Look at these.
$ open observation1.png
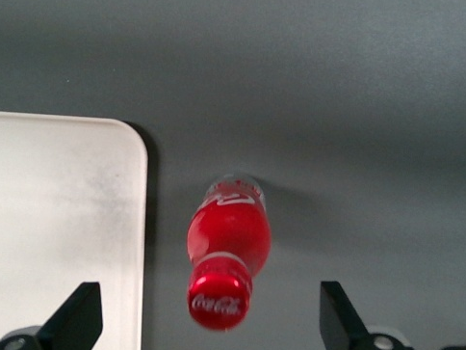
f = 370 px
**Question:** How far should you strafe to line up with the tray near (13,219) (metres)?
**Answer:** Left 0.190 meters

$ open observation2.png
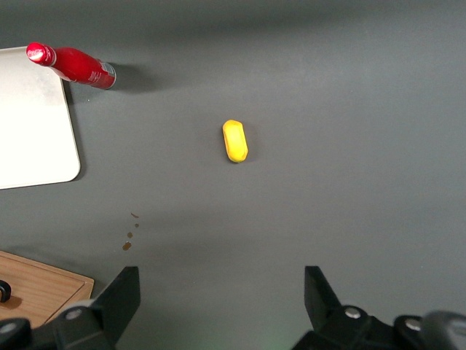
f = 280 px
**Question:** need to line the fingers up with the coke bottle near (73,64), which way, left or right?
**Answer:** Left

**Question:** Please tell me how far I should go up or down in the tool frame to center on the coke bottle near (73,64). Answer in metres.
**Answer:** Up 0.185 meters

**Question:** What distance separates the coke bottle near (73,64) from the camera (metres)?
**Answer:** Approx. 0.421 meters

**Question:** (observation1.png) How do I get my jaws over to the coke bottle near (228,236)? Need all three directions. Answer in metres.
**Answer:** Right 0.009 meters / up 0.008 meters / forward 0.043 meters

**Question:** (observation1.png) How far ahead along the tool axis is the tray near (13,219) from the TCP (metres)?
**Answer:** Approx. 0.182 meters

